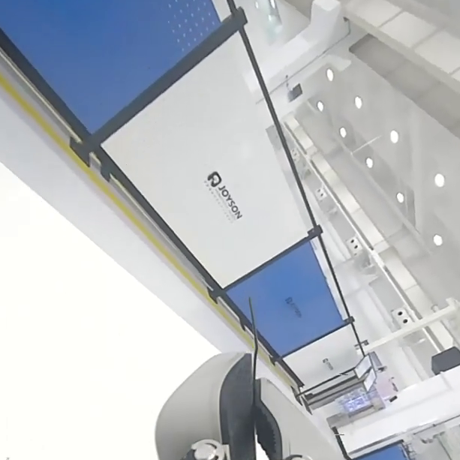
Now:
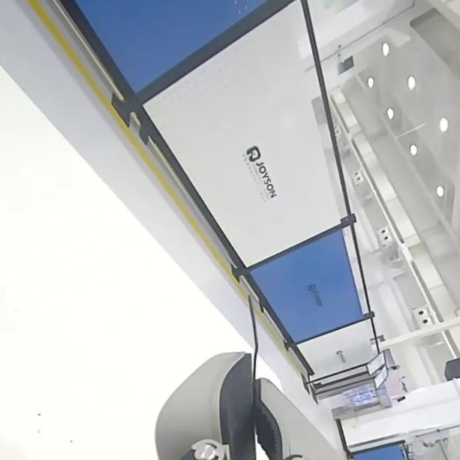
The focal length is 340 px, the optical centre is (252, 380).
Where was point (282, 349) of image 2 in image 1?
[269, 364]
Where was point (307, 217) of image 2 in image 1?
[274, 233]
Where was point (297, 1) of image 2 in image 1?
[236, 34]
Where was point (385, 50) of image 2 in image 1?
[329, 76]
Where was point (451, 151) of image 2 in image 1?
[405, 159]
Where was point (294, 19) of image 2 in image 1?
[237, 52]
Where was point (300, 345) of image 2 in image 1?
[286, 358]
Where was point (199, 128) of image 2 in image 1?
[159, 161]
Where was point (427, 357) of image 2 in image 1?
[412, 355]
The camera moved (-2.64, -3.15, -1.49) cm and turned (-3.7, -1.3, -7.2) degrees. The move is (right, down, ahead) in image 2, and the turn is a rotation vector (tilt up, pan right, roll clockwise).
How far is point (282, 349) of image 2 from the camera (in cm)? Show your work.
In image 1: (269, 364)
Lens distortion: small
Without the rotation = (269, 364) rotated by (3.7, 1.3, 7.2) degrees = (280, 345)
Disparity in y = 345 - 349 = -4 px, too small to triangulate
Depth by eye ≈ 348.1 cm
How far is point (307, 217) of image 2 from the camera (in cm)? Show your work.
In image 1: (274, 233)
Lens distortion: small
Without the rotation = (274, 233) rotated by (3.7, 1.3, 7.2) degrees = (303, 210)
Disparity in y = 210 - 217 = -7 px, too small to triangulate
Depth by eye ≈ 235.3 cm
